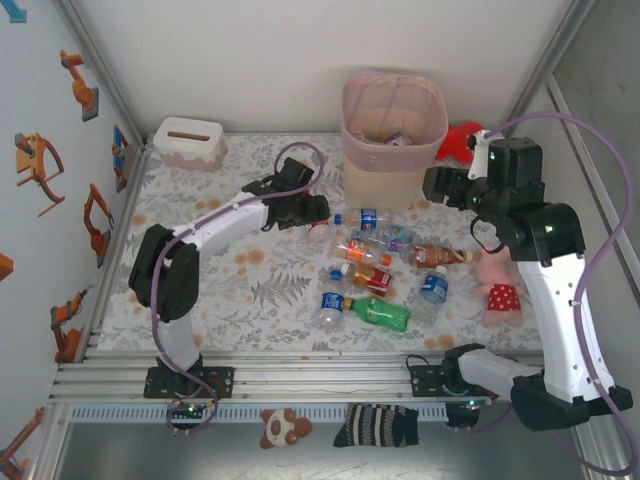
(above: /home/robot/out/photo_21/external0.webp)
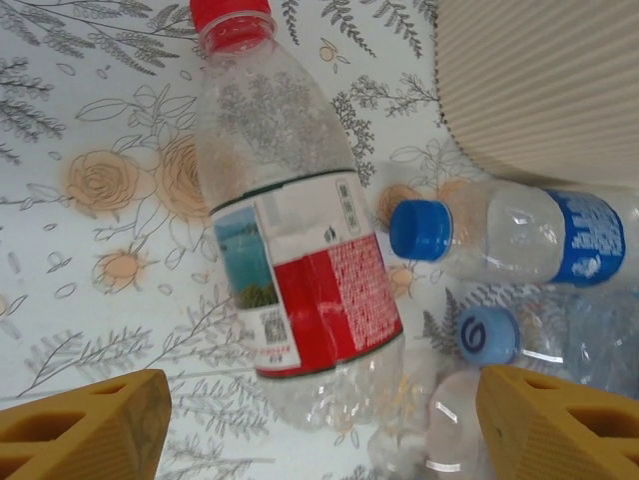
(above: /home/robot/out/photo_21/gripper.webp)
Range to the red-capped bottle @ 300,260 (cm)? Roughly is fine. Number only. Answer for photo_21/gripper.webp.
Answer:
13
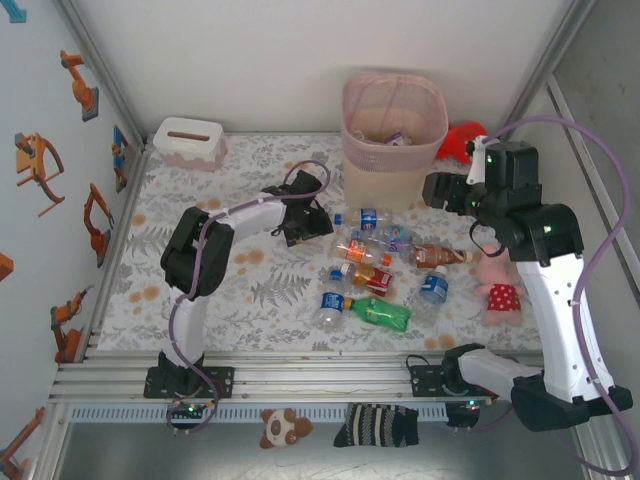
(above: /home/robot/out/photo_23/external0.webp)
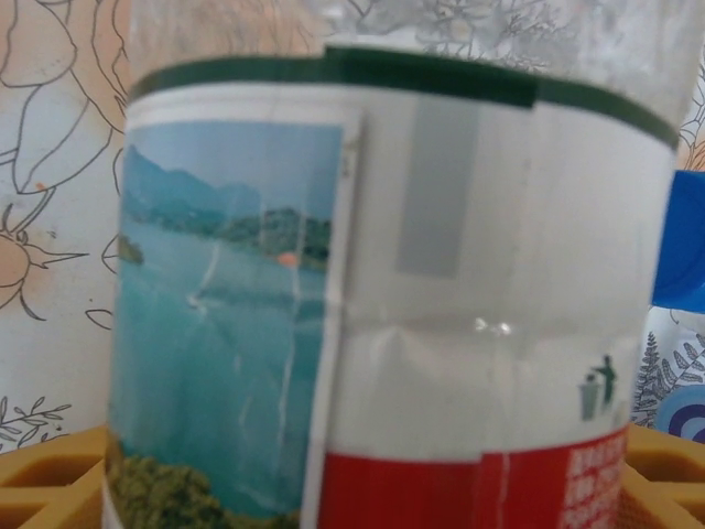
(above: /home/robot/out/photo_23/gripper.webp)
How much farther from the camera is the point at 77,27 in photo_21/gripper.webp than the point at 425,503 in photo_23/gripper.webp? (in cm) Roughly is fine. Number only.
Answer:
12
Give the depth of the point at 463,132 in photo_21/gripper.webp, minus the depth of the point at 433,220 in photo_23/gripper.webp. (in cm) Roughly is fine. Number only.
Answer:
17
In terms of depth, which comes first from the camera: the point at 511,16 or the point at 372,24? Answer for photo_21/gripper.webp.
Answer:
point at 511,16
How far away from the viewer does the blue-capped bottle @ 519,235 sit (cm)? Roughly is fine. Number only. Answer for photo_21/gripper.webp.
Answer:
19
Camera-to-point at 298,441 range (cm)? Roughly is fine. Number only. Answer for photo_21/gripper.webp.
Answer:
20
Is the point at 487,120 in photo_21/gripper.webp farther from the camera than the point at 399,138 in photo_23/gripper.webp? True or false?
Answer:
true
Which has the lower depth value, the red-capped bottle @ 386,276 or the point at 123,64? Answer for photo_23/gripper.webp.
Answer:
red-capped bottle @ 386,276
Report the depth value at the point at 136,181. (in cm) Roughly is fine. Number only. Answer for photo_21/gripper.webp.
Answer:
17
